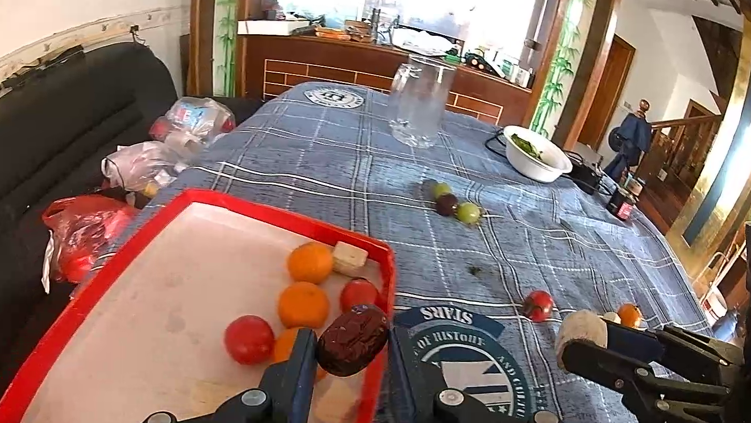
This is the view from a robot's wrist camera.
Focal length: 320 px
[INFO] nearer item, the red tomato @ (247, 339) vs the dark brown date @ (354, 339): The dark brown date
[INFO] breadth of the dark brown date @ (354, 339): 20 mm
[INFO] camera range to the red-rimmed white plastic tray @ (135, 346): 171 mm
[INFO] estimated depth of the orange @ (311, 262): 233 mm
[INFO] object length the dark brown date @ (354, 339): 30 mm
